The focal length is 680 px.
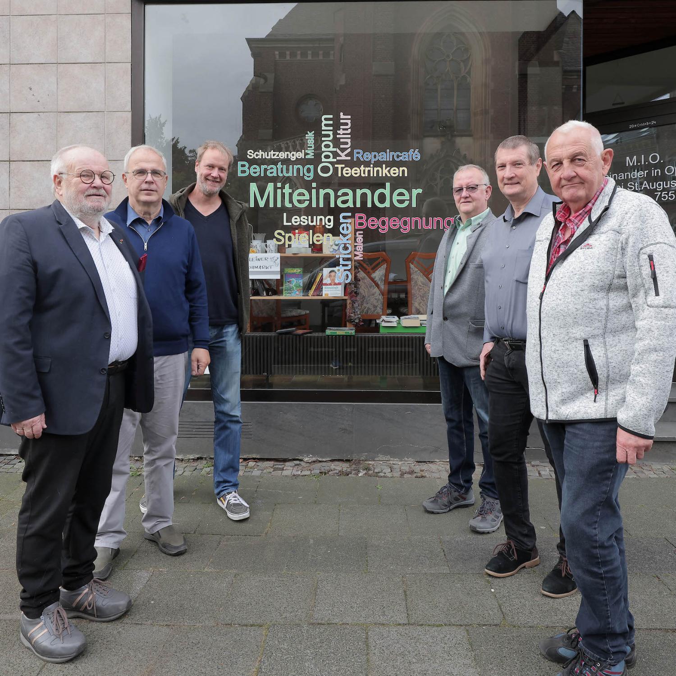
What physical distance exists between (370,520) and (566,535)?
1.97m

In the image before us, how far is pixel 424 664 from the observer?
271 centimetres

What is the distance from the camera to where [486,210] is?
4363 mm

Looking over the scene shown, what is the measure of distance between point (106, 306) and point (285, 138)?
3608 mm

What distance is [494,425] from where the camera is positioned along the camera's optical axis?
3.57m

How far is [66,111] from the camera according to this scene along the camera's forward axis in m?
5.86

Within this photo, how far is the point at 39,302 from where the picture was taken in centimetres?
279

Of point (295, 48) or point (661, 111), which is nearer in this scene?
point (295, 48)

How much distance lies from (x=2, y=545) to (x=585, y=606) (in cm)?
313

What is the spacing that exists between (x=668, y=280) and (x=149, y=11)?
532cm

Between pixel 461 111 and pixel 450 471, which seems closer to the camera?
pixel 450 471

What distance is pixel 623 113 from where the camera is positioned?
7.58 metres

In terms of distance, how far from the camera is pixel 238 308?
4512mm

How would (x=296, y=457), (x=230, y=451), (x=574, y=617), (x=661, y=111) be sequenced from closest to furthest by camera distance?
(x=574, y=617)
(x=230, y=451)
(x=296, y=457)
(x=661, y=111)

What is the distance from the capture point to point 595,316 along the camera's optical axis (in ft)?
8.06

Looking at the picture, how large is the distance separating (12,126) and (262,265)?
2436 mm

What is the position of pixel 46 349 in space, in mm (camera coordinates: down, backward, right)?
(47, -2793, -1193)

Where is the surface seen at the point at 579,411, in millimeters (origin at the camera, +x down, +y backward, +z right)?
(267, -2490, 881)

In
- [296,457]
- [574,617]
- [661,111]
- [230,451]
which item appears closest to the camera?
[574,617]

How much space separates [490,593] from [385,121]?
4.17m

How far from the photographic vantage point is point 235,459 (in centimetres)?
460

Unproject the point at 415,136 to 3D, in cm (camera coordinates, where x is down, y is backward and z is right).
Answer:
(-179, -607, 69)

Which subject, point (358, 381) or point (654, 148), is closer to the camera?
point (358, 381)
